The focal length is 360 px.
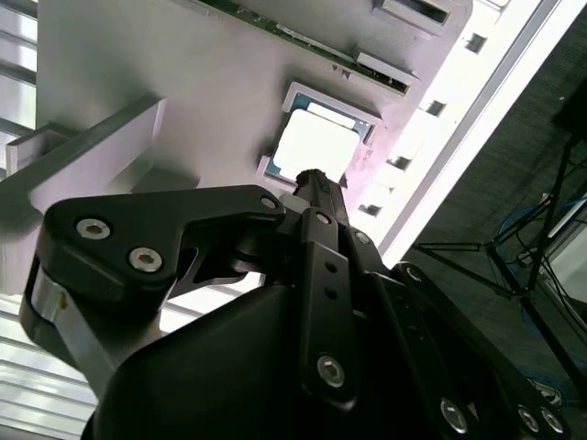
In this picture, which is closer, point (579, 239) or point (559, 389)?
point (579, 239)

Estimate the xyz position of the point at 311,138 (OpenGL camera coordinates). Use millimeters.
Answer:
(11, 46, -214)

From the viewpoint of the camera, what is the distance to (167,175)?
0.795ft

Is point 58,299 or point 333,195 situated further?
point 333,195

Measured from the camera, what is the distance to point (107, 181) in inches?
7.09

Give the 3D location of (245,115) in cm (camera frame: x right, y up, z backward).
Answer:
(-2.9, 6.3, -22.4)

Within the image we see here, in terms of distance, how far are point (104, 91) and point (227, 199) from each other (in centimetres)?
16.4

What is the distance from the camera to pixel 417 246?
1137 mm

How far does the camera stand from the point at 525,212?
3.958 feet

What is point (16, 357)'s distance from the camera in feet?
1.223

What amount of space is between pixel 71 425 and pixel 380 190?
468mm

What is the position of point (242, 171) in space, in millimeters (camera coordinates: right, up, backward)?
(-33, 30, -244)

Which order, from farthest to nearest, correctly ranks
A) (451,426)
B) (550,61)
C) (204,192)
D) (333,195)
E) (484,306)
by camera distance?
(484,306) > (550,61) > (333,195) > (204,192) > (451,426)

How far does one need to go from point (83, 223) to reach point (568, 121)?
1300 mm

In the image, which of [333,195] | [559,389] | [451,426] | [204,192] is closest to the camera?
[451,426]

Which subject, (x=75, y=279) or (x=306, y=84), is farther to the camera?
(x=306, y=84)

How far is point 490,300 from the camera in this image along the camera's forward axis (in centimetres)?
140.5

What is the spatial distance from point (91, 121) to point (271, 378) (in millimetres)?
225

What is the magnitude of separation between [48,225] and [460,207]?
129.7 centimetres

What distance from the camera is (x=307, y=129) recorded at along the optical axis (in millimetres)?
211

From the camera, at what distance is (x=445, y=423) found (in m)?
0.064

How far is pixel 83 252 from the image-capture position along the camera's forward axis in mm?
69

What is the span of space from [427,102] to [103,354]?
216 millimetres
